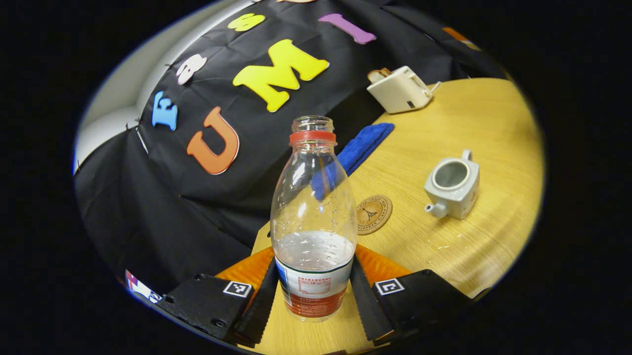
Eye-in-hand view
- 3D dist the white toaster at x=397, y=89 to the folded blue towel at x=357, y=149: 10.6 inches.
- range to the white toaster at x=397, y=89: 14.4 inches.
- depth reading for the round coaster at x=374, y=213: 9.9 inches.
